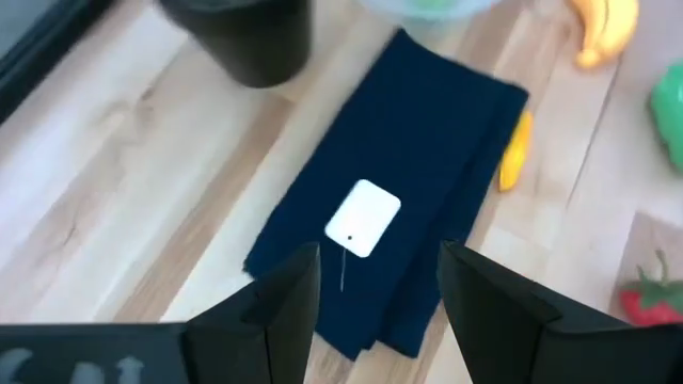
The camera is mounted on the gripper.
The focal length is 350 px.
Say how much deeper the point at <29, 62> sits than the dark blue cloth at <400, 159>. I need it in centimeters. around 4.4cm
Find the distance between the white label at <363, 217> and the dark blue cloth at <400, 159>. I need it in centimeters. around 5.3cm
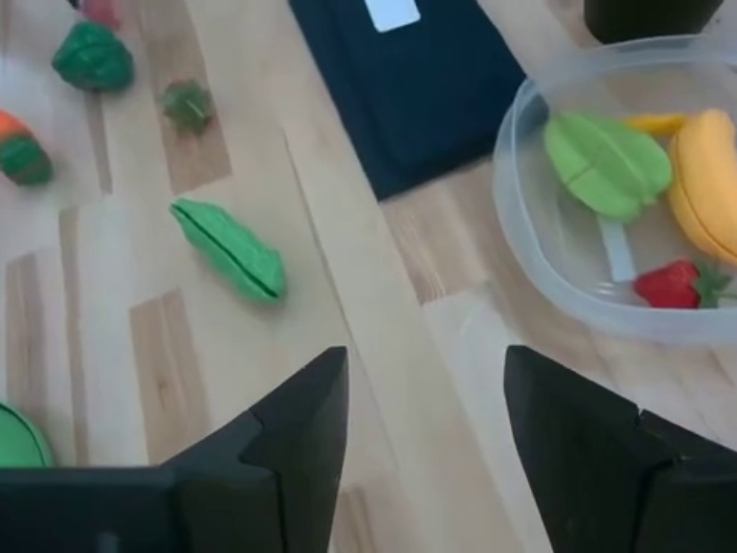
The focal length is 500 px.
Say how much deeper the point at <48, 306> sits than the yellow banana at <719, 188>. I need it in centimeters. around 8.7cm
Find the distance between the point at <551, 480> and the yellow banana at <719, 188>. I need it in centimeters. around 24.6cm
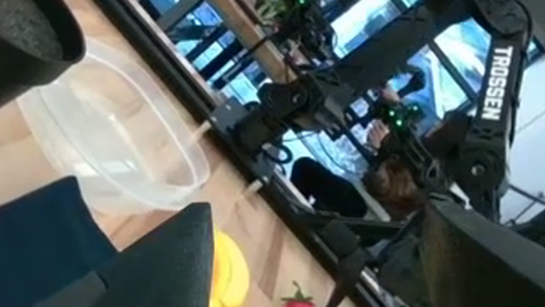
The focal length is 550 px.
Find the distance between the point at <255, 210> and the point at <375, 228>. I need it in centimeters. around 16.9cm
